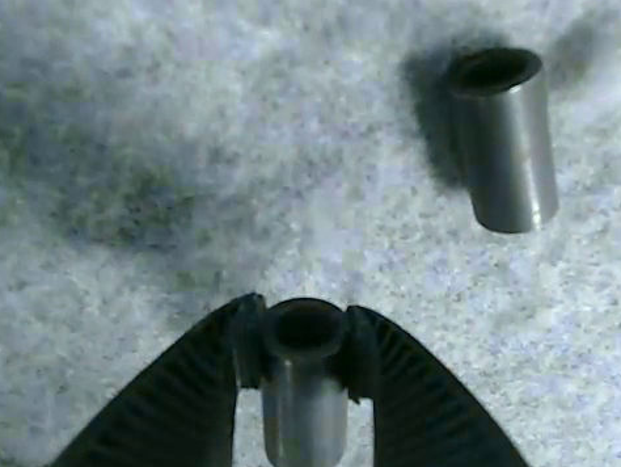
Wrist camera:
Check if the spot at column 193, row 454 is closer to camera than the spot at column 77, row 172. (yes/no)
Yes.
What's the as-the-crow-flies distance from the spot at column 193, row 454 to the dark sleeve located at column 304, row 411?
0.035m.
How far back from the lens is the dark sleeve located at column 304, row 411?
0.118m.
At what distance from the camera does the spot at column 392, row 202 appear?
0.133m.
How far from the camera would you say the spot at column 241, row 430 is?
0.180m.
Tell me which of the spot at column 97, row 465 and the spot at column 143, row 156 sits nearer to the lens.
The spot at column 97, row 465.
Need depth of the spot at column 211, row 45 from the camera.
0.109m.
What is the distance between the spot at column 241, row 430 and the spot at column 211, row 45, measured point to point?
0.117m.
